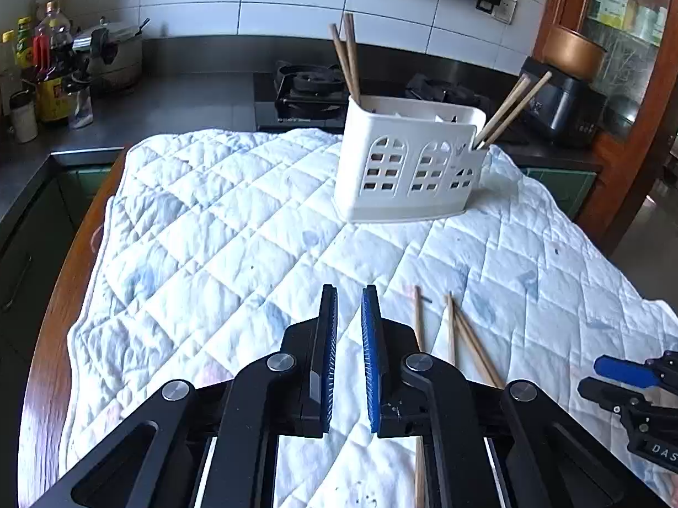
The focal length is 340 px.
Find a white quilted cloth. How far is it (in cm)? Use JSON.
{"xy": [223, 234], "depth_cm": 36.4}
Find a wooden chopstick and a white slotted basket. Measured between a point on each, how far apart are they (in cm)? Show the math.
Wooden chopstick: at (490, 140), depth ≈ 41.0 cm
White slotted basket: at (407, 165), depth ≈ 38.6 cm
Offset across the image ≈ 12.2 cm
Depth offset = 41.0 - 38.6 = 2.4 cm
Straight-line distance = sqrt(offset across the image^2 + depth offset^2) = sqrt(12.2^2 + 2.4^2) = 12.4 cm
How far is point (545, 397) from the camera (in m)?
0.06
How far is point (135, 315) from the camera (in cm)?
25.7
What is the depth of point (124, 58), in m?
0.69
